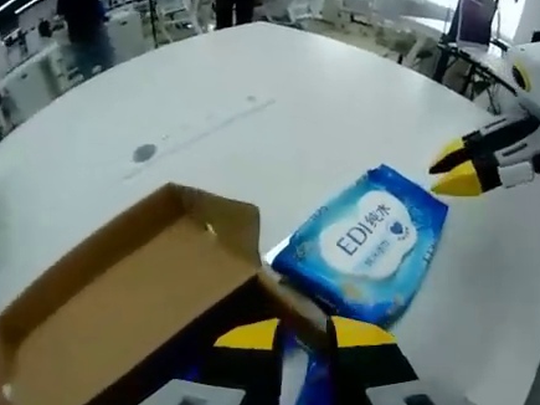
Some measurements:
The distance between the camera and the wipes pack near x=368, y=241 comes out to 22 cm.
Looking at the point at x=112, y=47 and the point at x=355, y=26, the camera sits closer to the point at x=112, y=47.
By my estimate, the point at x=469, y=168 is 17 cm from the camera.
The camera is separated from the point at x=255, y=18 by 261 cm.
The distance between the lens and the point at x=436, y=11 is 276 cm.
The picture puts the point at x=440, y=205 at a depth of 25 cm.
